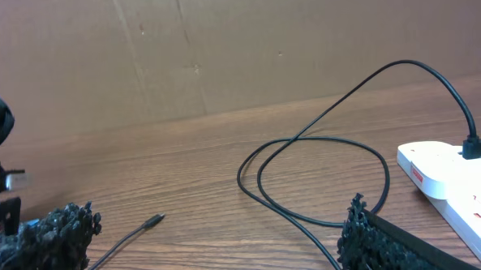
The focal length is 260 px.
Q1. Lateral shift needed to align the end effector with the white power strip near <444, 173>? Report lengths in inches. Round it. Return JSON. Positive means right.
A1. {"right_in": 9}

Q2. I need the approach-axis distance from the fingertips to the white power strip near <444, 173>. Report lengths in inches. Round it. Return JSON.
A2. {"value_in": 6}

